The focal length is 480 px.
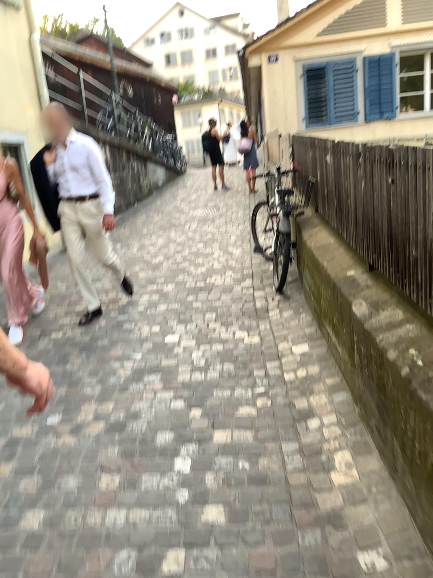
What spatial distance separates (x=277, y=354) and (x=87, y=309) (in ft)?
5.78

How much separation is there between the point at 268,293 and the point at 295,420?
77.0 inches

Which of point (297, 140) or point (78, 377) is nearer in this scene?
point (78, 377)

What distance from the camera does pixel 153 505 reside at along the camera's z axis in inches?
78.0

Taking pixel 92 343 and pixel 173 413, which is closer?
pixel 173 413

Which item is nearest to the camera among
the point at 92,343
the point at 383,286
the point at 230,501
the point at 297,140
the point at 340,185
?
the point at 230,501

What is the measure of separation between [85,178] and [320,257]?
1.95 m

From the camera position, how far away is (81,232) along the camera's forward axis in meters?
3.97

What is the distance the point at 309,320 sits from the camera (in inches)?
142

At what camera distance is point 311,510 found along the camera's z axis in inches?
74.1

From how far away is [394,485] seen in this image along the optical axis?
1854 millimetres

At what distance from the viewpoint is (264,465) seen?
217 centimetres

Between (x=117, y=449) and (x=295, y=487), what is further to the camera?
(x=117, y=449)

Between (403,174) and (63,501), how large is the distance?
1.90 m

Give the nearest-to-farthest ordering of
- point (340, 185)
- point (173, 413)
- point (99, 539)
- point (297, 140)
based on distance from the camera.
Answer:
point (99, 539) → point (173, 413) → point (340, 185) → point (297, 140)

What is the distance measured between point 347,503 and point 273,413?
28.5 inches

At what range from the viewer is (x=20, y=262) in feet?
12.5

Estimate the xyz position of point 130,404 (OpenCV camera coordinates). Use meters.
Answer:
(-0.49, 0.66, 2.74)

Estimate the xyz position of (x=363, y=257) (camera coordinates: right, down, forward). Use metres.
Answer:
(0.78, -0.16, 2.58)

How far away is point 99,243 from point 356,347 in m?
2.49

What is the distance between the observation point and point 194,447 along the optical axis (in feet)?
7.64

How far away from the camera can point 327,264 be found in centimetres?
294

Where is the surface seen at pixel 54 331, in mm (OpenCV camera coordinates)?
(-1306, 356, 3863)
